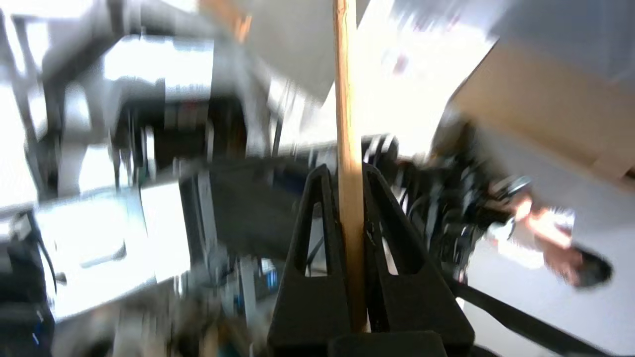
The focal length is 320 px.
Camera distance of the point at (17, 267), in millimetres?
356
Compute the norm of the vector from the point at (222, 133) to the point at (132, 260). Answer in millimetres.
456
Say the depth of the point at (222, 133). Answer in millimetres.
831
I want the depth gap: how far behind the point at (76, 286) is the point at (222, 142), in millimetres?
435
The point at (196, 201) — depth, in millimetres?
473
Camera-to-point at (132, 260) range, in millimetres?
439
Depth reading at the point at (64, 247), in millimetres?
391
